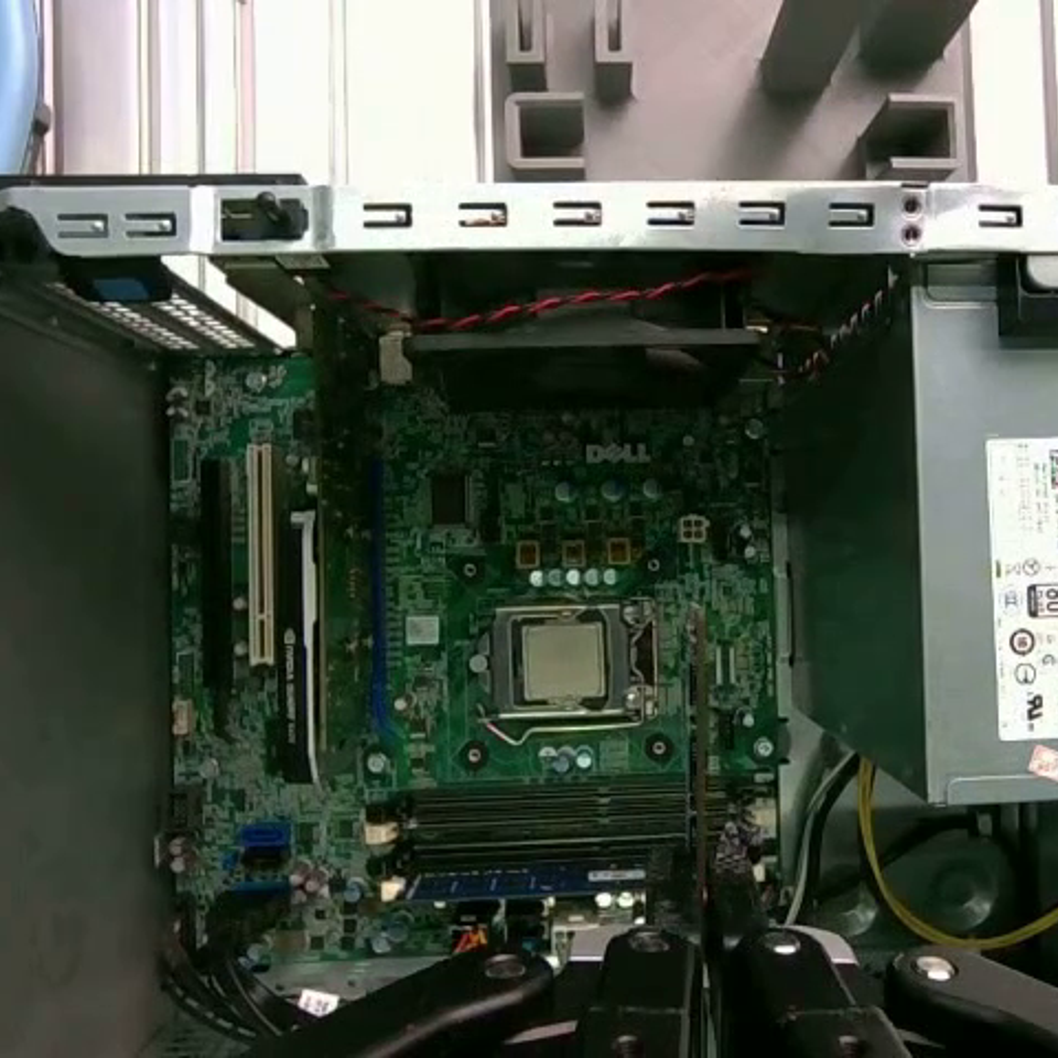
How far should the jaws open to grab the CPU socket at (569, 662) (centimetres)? 6.7cm
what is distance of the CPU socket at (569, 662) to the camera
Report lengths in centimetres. 35.2cm
